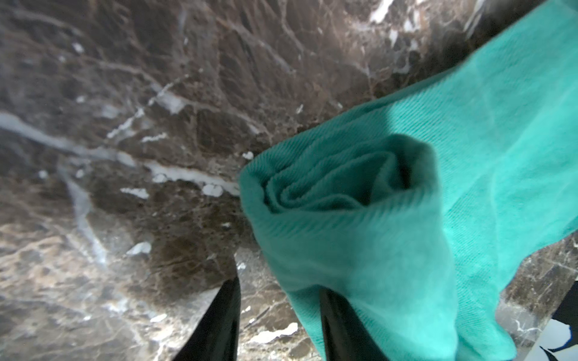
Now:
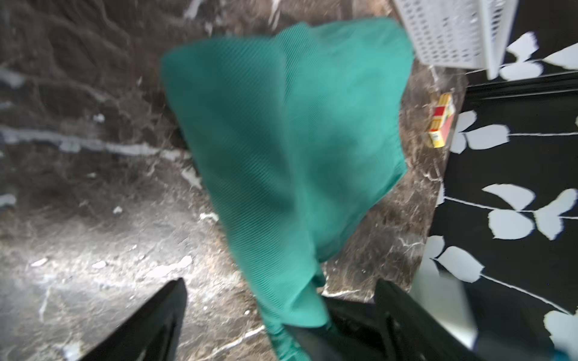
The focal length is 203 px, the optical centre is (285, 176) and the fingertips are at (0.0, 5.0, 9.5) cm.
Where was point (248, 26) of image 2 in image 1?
[438, 34]
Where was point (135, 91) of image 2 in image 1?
[292, 123]
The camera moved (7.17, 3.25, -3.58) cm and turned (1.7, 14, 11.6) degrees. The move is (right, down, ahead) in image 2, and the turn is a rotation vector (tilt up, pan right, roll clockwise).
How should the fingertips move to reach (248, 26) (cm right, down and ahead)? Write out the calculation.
Same point in image 1: (438, 34)
Lens distortion: small
Without the rotation = (438, 34) rotated by (-1.7, -14, -11.6) degrees = (344, 39)
Shift in x = 344 - 248 = 96 px
Pixels from centre = 344 - 285 = 59 px
Depth = (focal length * move right - pixels from centre * move ahead) / shift = (203 * 7.17 - 59 * (-3.58)) / 96 = (1455.51 - (-211.22)) / 96 = 1666.73 / 96 = 17.4 cm
Right of the camera ≈ -3.2 cm
Down from the camera ≈ -12.1 cm
From the fingertips = (right, down, depth) - fingertips = (-3.2, -12.1, 17.4) - (0.0, 5.0, 9.5) = (-3.2, -17.1, 7.9) cm
Would the fingertips close on that exact spot? no
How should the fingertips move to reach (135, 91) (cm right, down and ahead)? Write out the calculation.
Same point in image 1: (292, 123)
Lens distortion: small
Without the rotation = (292, 123) rotated by (-1.7, -14, -11.6) degrees = (232, 133)
Shift in x = 232 - 135 = 97 px
Pixels from centre = 232 - 285 = -53 px
Depth = (focal length * move right - pixels from centre * move ahead) / shift = (203 * 7.17 - (-53) * (-3.58)) / 97 = (1455.51 - 189.74) / 97 = 1265.77 / 97 = 13.0 cm
Right of the camera ≈ -9.6 cm
Down from the camera ≈ -5.2 cm
From the fingertips = (right, down, depth) - fingertips = (-9.6, -5.2, 13.0) - (0.0, 5.0, 9.5) = (-9.6, -10.2, 3.5) cm
Would the fingertips close on that exact spot? no
